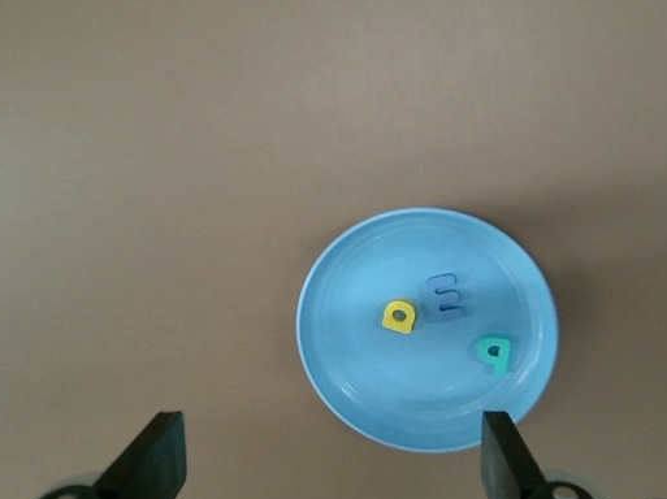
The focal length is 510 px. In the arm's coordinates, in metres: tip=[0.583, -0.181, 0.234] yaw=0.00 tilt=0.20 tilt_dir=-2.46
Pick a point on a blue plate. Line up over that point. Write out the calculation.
Blue plate: pixel (416, 391)
Going straight down, the gripper lands at: (401, 248)
Gap right in the image ≈ 0.013 m
Gap up in the image ≈ -0.121 m
Image right, in the arm's axes = (cos(yaw), sin(yaw)) = (cos(0.00), sin(0.00)) = (1.000, 0.000)
Image up, in the arm's axes = (-sin(yaw), cos(yaw)) = (0.000, 1.000)
Move = gap right × image right + gap up × image up = 0.013 × (1.000, 0.000) + (-0.121) × (0.000, 1.000) = (0.013, -0.121) m
New position = tip + move = (0.583, -0.181) + (0.013, -0.121) = (0.596, -0.302) m
Length of the move = √(0.013² + (-0.121)²) = 0.122 m
Lined up before the move (within 0.02 m)? 0.122 ≥ 0.02, so no
